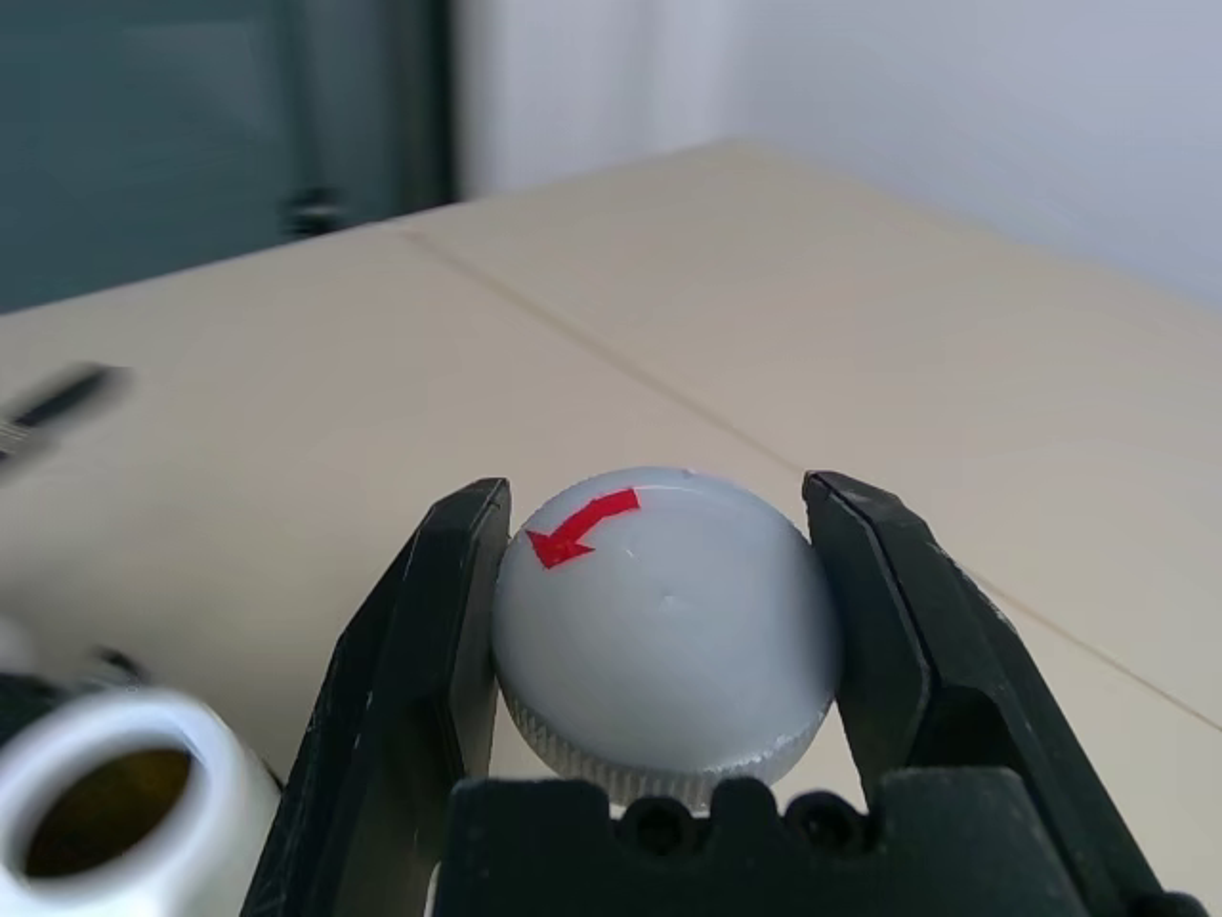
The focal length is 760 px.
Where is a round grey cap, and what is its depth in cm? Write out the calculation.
Position in the image: (659, 639)
Edge pixels: (493, 623), (838, 651)
Size in pixels = √((838 - 493)² + (651 - 623)²) = 346 px
Actual size ≈ 4.8 cm
Distance from the camera = focal length · actual size / size in pixels = 760 · 4.8 / 346 = 10.5 cm
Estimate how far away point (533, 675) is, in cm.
9.9
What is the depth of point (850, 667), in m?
0.102
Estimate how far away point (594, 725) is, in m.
0.095
